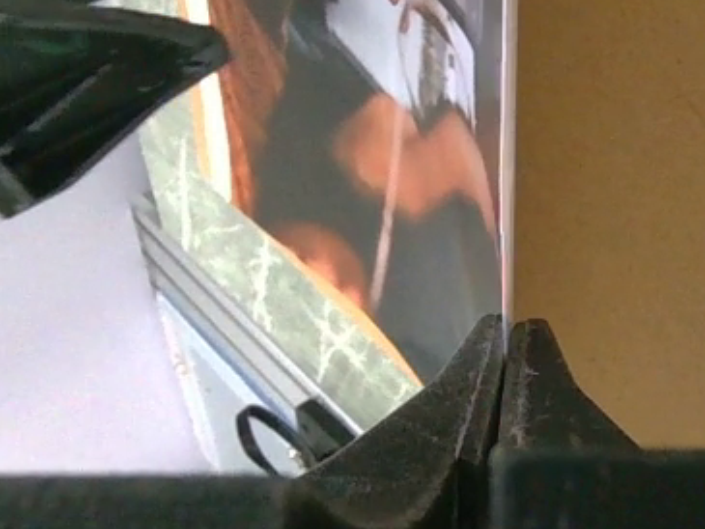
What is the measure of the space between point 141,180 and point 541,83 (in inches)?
15.85

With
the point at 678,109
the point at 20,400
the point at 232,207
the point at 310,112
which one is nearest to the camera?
the point at 678,109

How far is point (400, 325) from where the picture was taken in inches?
13.25

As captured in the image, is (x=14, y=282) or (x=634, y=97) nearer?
(x=634, y=97)

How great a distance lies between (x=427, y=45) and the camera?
25.0 cm

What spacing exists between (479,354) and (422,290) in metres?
0.19

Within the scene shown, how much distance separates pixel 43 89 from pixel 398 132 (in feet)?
0.34

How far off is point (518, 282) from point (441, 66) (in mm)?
72

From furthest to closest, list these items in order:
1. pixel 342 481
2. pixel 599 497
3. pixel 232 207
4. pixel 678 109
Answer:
pixel 232 207
pixel 678 109
pixel 342 481
pixel 599 497

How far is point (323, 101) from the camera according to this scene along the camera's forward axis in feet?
1.04

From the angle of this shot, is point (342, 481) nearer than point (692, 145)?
Yes

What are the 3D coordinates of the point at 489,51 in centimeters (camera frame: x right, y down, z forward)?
(3.7, -5.8, 22.5)

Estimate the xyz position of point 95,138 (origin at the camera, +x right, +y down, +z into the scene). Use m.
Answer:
(-0.078, -0.040, 0.287)

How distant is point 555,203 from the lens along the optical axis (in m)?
0.23

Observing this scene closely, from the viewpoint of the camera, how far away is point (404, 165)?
0.946 ft

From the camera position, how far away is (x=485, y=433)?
9.2 centimetres

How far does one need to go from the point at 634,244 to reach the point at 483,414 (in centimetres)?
13.1

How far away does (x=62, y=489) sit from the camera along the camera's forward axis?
3.7 cm

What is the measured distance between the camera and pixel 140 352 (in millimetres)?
672

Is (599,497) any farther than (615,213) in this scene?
No

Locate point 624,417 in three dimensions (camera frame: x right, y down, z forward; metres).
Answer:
(0.083, 0.048, 0.249)

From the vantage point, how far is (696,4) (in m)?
0.17

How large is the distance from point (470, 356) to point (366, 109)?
0.19m
